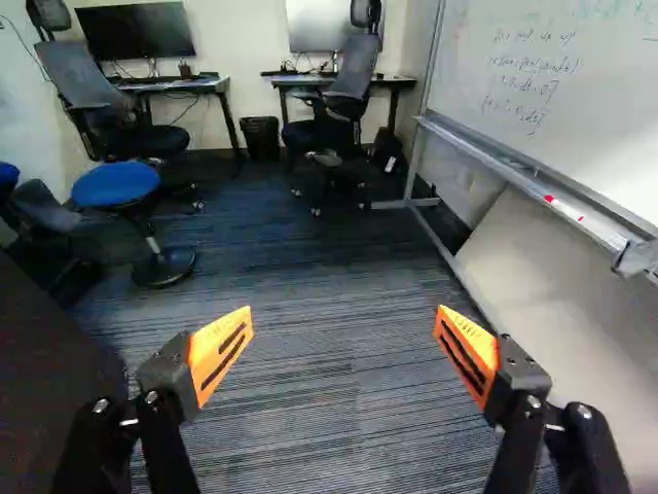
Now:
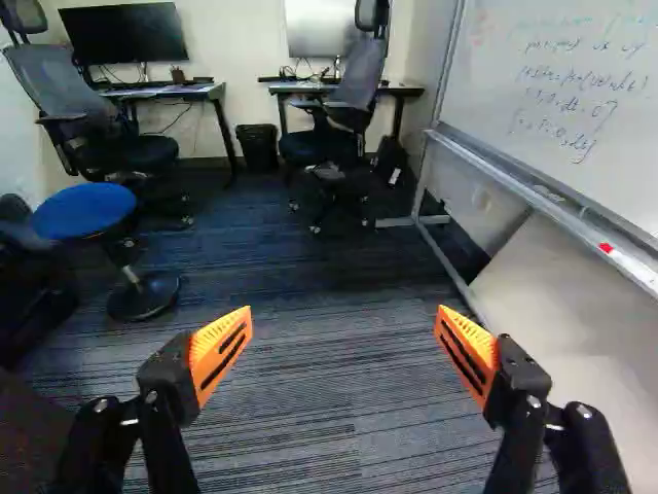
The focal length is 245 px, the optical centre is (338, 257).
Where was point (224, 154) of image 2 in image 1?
[229, 146]
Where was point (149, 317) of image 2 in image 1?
[170, 284]
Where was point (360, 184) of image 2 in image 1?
[357, 171]
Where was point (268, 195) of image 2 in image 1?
[272, 182]
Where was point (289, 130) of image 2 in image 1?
[290, 120]
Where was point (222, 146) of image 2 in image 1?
[227, 138]
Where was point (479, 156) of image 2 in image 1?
[459, 137]
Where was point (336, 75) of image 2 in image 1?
[334, 69]
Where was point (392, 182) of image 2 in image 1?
[387, 170]
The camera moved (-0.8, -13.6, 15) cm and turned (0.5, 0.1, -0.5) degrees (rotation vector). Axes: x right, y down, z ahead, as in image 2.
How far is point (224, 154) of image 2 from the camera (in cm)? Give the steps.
Match in image 1: (229, 146)
Lens distortion: small
Without the rotation = (229, 146) rotated by (-0.5, -0.1, 0.5) degrees = (230, 148)
Shift in x = 230 - 224 = 6 px, too small to triangulate
Depth ≈ 264.5 cm
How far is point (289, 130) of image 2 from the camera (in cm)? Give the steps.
Match in image 1: (290, 120)
Lens distortion: small
Without the rotation = (290, 120) rotated by (-0.5, -0.1, 0.5) degrees = (291, 122)
Shift in y = 122 - 130 = -8 px, too small to triangulate
Depth ≈ 255.4 cm
